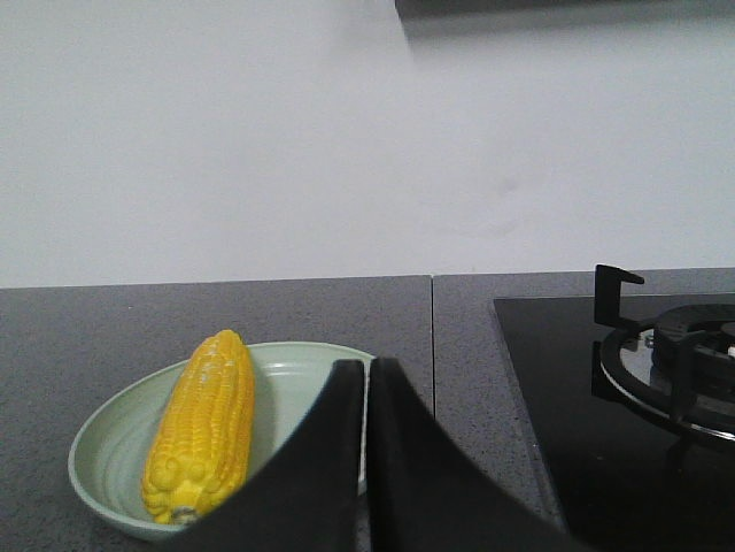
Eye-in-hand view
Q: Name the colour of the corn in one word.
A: Yellow
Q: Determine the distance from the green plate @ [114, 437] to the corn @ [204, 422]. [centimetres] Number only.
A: 9.7
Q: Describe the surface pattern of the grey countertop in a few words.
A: Fine speckles
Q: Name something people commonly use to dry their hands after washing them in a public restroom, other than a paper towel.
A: An electric hand dryer
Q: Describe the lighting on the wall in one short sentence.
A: The wall is softly and dimly lit, with a shadow near the top right.
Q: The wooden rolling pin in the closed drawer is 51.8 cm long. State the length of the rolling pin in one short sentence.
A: The rolling pin is 51.8 cm long.
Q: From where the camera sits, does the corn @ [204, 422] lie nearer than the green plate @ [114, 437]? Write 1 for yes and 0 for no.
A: 1
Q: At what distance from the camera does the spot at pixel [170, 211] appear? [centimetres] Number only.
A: 71.6
